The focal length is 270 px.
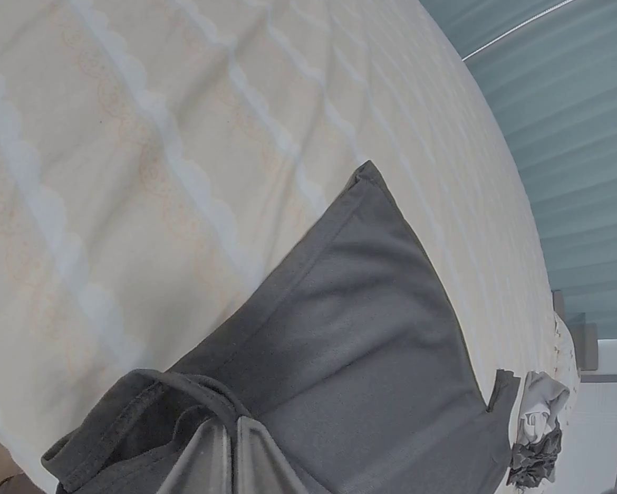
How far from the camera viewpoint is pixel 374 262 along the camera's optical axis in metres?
0.20

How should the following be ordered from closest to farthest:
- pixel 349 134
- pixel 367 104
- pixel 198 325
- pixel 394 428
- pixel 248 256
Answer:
pixel 198 325
pixel 248 256
pixel 394 428
pixel 349 134
pixel 367 104

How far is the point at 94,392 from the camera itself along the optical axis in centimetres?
8.2

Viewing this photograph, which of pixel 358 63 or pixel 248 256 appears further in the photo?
pixel 358 63

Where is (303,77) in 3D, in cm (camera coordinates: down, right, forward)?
(-14.4, 0.2, 22.0)

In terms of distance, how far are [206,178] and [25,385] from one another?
0.14 meters

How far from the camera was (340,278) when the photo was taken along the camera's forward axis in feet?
0.59

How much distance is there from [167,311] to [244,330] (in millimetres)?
41

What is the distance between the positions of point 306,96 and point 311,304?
0.16 m

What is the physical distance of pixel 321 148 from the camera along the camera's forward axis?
209 mm

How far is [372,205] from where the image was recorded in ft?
0.73

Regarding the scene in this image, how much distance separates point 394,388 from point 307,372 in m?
0.09

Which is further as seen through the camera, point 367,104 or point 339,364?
point 367,104

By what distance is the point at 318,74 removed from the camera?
9.21 inches

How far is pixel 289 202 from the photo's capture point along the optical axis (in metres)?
0.18

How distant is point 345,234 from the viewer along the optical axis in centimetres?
19.5

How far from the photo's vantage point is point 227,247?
0.461 ft

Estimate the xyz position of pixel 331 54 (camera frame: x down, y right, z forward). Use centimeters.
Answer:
(-19.8, 3.4, 26.1)

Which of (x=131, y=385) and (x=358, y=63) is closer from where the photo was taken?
(x=131, y=385)

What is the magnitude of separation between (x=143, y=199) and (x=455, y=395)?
0.33 metres

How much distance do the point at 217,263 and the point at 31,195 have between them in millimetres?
97

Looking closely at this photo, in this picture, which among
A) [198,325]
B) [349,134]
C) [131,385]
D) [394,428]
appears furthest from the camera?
[349,134]

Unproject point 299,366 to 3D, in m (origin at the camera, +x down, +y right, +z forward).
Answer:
(0.066, -0.003, 0.144)
